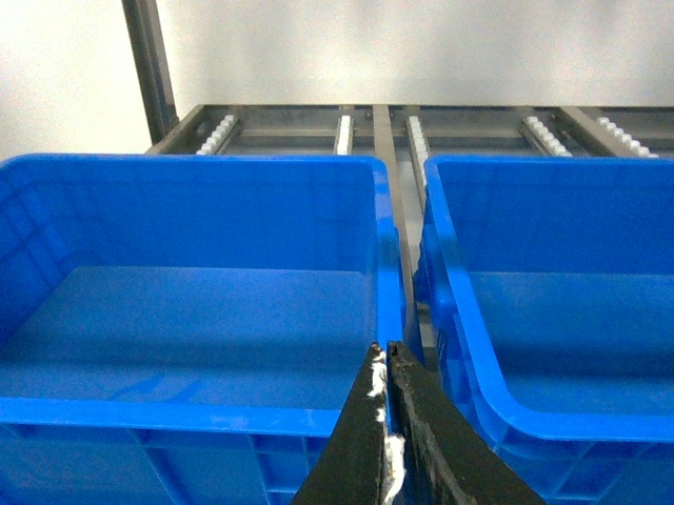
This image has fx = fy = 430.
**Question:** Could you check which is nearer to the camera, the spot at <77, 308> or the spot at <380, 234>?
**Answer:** The spot at <380, 234>

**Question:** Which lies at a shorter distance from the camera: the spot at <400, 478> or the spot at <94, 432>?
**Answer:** The spot at <400, 478>

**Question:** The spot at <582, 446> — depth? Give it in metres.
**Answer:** Around 0.212 metres

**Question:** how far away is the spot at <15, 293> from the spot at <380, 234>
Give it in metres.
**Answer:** Around 0.420 metres

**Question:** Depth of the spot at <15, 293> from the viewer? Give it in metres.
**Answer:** Around 0.470 metres

